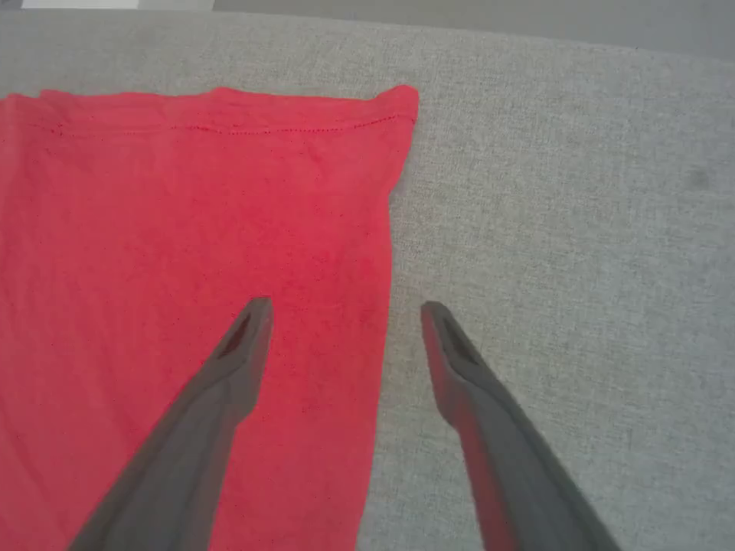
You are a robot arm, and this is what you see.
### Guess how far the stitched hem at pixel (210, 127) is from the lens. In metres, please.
About 0.218 m.

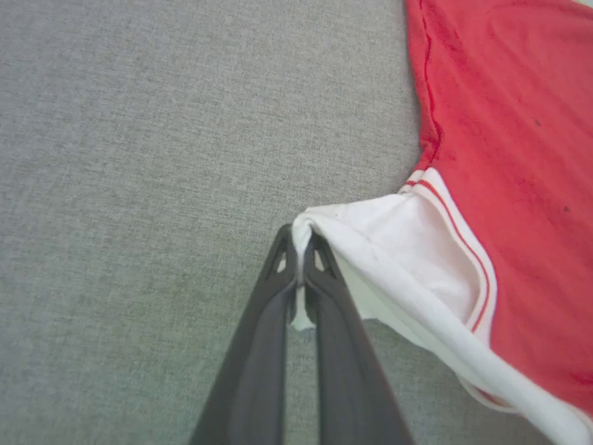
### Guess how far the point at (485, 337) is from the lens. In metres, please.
About 0.135 m.

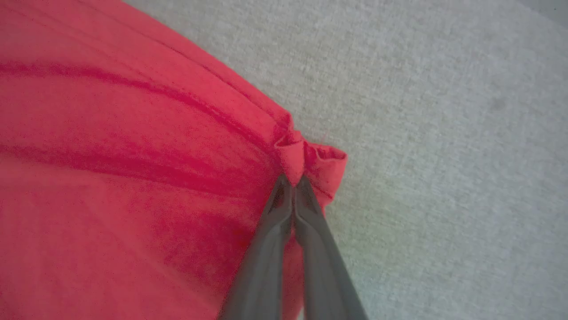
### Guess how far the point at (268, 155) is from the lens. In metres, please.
About 0.106 m.

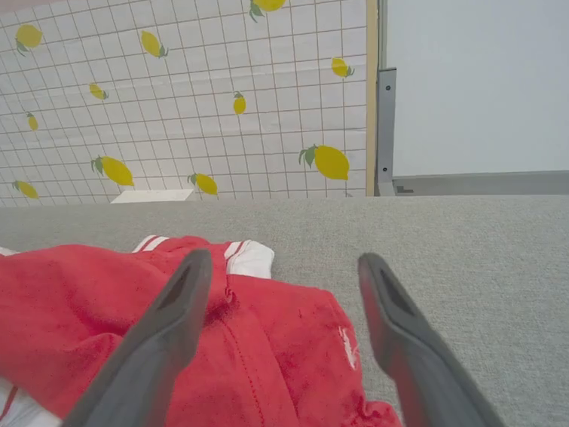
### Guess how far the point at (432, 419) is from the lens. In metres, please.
About 0.064 m.

